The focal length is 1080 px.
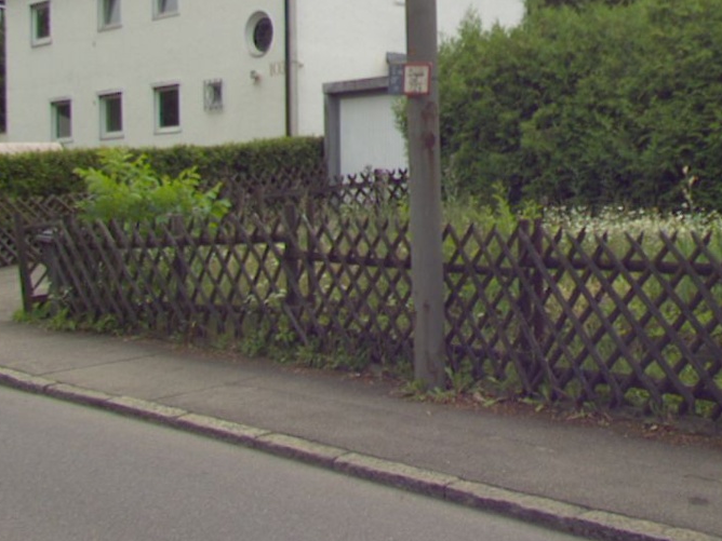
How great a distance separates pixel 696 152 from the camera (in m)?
10.0

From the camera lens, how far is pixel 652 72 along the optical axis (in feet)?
34.4

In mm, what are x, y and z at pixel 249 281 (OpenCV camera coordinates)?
(-910, 76, 9172)

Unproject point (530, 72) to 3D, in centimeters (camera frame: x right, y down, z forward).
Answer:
(183, -207, 1138)

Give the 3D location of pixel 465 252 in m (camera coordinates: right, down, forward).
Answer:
(0.68, -0.12, 6.95)

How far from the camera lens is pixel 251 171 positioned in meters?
19.7

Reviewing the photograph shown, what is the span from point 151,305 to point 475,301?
10.3 feet

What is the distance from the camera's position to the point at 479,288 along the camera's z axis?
7.56 m

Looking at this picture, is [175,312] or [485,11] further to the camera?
[485,11]

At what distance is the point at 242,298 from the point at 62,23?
79.0 ft

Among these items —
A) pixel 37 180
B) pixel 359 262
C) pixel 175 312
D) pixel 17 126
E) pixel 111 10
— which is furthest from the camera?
pixel 17 126

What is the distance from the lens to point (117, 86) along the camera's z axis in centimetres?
2852

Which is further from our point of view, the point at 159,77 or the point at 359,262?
the point at 159,77

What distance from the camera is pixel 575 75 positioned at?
11.2 meters

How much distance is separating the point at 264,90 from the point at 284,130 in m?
1.12

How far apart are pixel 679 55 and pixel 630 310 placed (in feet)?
14.5

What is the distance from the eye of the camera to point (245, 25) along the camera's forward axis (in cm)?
2461

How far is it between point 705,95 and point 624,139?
0.90 meters

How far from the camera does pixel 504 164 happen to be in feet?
37.4

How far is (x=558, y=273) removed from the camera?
637 cm

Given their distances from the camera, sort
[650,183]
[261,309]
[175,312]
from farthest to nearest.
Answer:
[650,183] > [175,312] > [261,309]

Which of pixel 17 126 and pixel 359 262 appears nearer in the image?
pixel 359 262

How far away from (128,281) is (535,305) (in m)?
3.94
